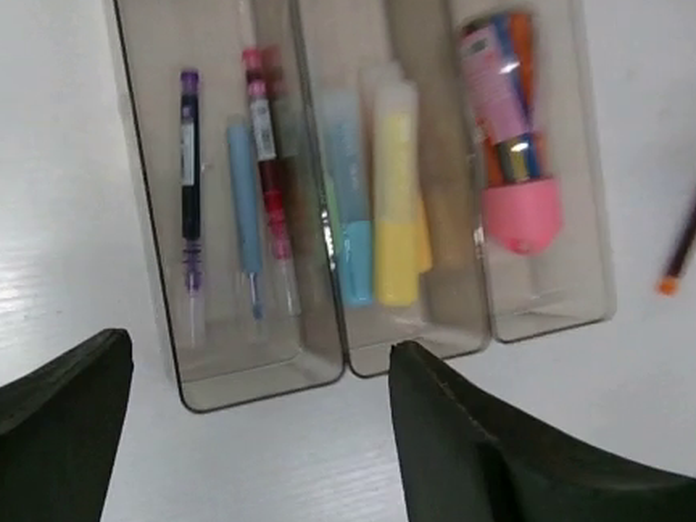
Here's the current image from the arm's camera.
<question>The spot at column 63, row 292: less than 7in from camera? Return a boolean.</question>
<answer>False</answer>
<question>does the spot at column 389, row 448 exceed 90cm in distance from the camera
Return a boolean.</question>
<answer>False</answer>
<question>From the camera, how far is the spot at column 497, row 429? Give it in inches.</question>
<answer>Roughly 3.6in from the viewpoint.</answer>
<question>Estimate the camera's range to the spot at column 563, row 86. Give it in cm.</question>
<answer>Looks like 41.9cm.</answer>
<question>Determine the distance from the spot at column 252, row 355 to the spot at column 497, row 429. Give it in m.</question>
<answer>I get 0.257m.</answer>
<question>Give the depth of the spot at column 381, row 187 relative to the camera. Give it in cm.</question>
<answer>Looks like 33.5cm.</answer>
